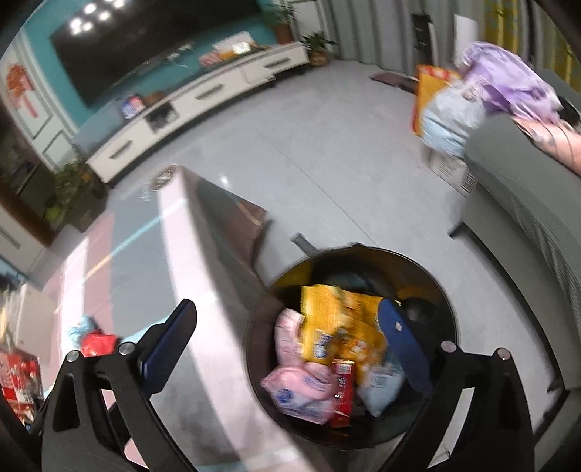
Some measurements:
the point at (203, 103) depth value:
146.9 centimetres.
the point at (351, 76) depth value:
151.7 centimetres.
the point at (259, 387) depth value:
19.0 centimetres.
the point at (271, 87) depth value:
167.6 centimetres.
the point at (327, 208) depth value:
82.4 centimetres.
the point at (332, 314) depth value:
24.9 centimetres.
